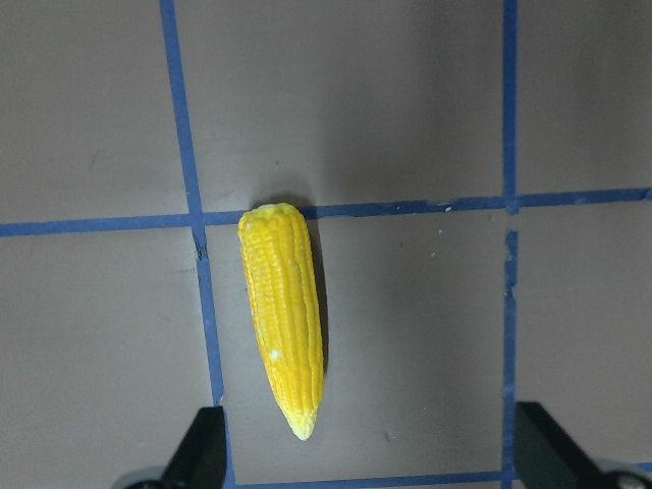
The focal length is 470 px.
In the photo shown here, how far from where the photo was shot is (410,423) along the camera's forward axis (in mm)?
404

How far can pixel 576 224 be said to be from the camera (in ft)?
1.196

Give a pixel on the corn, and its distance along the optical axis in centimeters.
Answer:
(282,317), 33.5 centimeters

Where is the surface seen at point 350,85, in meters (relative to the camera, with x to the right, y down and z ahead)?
(0.016, -0.117, 0.342)

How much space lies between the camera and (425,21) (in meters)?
0.332

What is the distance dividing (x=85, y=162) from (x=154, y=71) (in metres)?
0.086

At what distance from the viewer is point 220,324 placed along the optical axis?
0.384 metres

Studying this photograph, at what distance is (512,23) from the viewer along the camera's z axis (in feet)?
1.090

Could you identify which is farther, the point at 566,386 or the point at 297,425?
the point at 566,386

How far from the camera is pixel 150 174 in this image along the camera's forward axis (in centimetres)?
35.6

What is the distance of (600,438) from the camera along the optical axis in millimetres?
407

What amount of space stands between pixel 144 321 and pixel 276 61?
0.228 meters

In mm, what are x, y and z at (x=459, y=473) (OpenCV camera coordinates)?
(115, 200, 415)

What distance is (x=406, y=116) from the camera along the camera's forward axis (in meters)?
0.347

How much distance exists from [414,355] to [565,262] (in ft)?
0.461

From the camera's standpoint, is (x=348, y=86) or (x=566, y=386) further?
(x=566, y=386)

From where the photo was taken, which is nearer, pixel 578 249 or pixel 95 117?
pixel 95 117

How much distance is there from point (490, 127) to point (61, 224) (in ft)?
1.094
